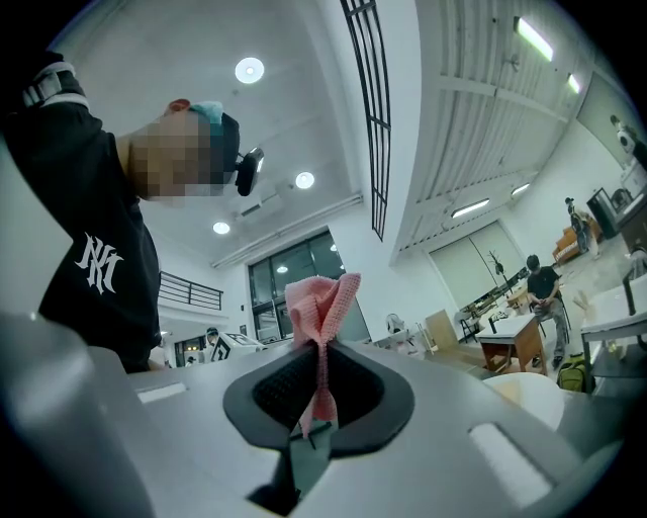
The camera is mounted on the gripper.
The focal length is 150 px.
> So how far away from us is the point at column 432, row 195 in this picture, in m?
2.32
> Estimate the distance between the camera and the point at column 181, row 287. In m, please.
3.76
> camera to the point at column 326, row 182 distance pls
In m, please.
5.05
